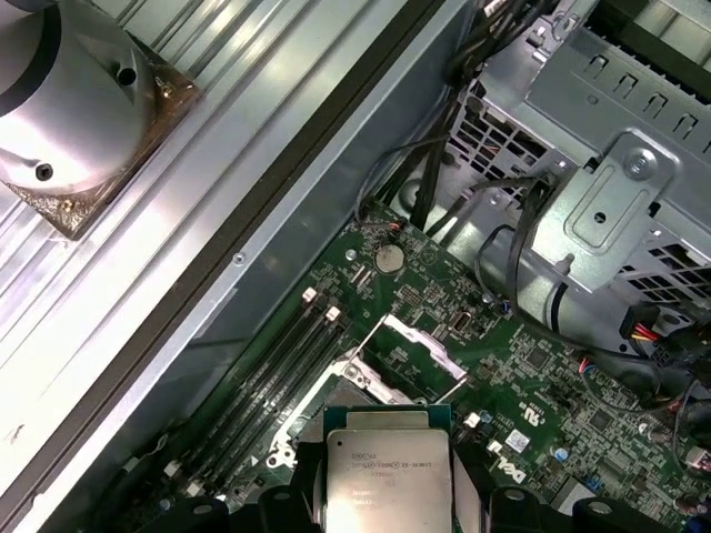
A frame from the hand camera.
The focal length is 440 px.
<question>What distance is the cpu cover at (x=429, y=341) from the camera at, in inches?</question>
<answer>11.8 in</answer>
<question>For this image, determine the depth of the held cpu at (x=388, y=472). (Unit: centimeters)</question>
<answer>14.3 cm</answer>
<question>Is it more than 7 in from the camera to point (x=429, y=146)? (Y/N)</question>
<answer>Y</answer>
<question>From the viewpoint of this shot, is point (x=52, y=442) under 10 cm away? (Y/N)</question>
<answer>N</answer>
